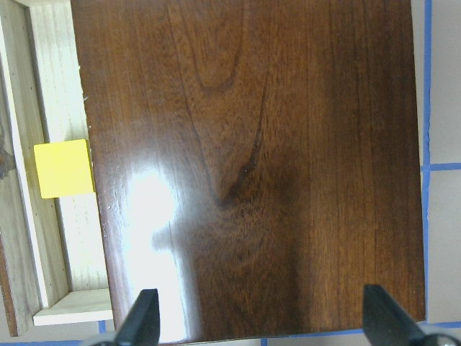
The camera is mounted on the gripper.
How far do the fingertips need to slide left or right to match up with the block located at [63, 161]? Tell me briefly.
About 169 millimetres left.
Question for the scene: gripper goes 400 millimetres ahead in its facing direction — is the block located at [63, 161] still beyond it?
No
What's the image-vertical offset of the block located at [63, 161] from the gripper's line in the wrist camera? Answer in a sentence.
I'd say 52 millimetres up.
